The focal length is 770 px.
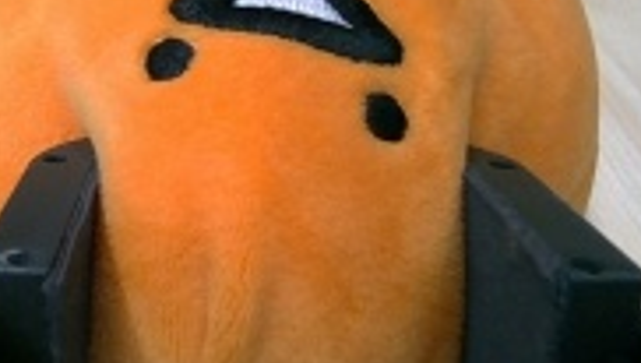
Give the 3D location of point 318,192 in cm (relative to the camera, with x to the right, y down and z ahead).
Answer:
(0.0, 0.1, 8.1)

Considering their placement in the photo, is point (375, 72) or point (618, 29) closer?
point (375, 72)

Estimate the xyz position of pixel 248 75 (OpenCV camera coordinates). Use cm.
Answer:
(-0.8, -1.1, 8.2)

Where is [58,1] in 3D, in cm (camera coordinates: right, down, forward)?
(-3.1, -2.1, 8.7)

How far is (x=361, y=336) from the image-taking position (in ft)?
0.27

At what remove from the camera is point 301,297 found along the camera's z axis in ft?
0.26

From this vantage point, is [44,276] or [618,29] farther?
[618,29]

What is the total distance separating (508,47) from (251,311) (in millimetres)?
50

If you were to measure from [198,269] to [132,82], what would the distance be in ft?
0.07

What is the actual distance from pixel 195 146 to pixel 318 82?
0.01 m

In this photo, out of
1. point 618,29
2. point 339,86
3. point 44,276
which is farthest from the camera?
point 618,29

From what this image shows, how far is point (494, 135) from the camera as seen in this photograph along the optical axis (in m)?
0.10

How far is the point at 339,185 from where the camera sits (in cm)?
8.2

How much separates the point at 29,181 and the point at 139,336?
0.02 meters

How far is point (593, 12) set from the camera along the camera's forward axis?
24.4 cm

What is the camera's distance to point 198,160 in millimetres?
79

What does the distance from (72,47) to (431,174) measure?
43 millimetres

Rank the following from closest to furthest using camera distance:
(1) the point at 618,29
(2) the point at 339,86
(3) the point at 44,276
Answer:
(3) the point at 44,276 < (2) the point at 339,86 < (1) the point at 618,29

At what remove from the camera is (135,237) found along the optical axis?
3.06 inches

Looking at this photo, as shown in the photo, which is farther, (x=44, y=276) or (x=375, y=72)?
(x=375, y=72)

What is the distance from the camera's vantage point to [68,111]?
0.09m

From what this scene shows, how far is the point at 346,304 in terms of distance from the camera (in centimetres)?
8.2
